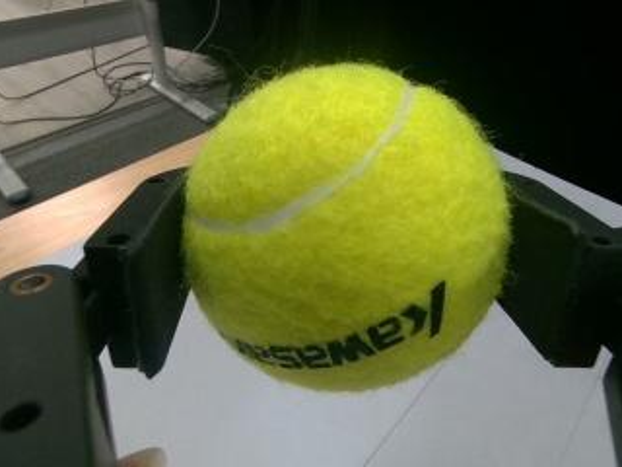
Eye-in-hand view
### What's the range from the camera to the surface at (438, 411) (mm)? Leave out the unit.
292

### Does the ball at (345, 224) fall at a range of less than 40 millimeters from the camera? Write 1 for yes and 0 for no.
0

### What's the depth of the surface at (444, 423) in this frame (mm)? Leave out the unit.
287

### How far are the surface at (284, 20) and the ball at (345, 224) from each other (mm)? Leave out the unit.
1706

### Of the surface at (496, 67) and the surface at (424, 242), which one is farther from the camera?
surface at (496, 67)

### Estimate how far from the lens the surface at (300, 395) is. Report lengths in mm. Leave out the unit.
291

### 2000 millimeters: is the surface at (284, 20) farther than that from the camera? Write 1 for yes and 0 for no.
0

